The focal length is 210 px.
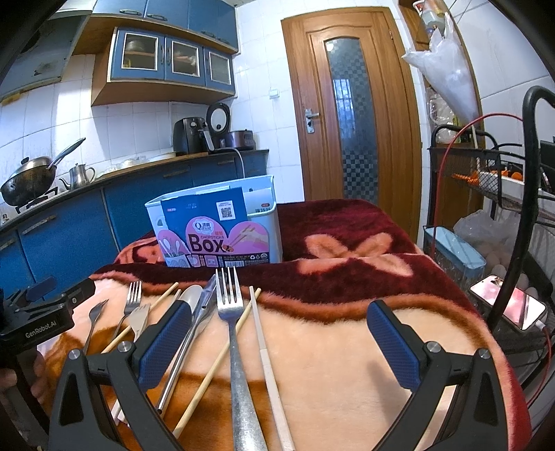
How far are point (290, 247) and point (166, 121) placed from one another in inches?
59.03

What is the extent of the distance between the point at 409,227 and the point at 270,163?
115.3 cm

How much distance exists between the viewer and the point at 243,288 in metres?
0.231

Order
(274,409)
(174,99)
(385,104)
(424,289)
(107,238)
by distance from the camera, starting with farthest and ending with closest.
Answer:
(174,99), (385,104), (107,238), (424,289), (274,409)

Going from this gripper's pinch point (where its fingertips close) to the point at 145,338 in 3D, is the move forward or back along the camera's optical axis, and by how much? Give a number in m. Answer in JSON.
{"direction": "back", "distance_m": 0.060}

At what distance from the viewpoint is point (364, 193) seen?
4.514ft

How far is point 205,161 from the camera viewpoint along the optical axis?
1021 millimetres

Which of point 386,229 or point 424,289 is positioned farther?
point 386,229

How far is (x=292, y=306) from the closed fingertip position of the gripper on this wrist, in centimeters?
6.9

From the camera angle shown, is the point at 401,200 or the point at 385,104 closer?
the point at 385,104

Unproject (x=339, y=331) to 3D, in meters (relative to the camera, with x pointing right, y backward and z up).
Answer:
(0.049, -0.155, -0.073)

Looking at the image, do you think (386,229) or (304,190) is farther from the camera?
(304,190)

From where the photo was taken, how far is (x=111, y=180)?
583 millimetres

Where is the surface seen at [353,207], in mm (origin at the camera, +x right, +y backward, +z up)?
(173, -462, 75)

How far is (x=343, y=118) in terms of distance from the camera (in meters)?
1.213

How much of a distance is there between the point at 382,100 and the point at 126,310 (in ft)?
5.177

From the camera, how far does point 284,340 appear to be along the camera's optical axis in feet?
0.511

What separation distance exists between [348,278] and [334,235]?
0.122 m

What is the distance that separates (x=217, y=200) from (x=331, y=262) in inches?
6.19

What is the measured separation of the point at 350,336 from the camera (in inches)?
5.85

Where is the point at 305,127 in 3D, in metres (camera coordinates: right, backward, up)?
(0.190, -1.341, 0.798)

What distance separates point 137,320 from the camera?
0.174 metres

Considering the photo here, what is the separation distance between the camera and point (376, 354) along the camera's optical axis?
0.127m

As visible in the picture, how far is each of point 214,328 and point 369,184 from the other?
1.427 metres

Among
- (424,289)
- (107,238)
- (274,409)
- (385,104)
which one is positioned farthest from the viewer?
(385,104)

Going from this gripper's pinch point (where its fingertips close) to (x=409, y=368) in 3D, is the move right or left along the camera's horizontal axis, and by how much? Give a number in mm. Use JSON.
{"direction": "right", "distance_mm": 48}

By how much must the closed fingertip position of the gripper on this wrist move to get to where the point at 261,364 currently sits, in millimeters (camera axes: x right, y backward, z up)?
(-13, -7, -53)
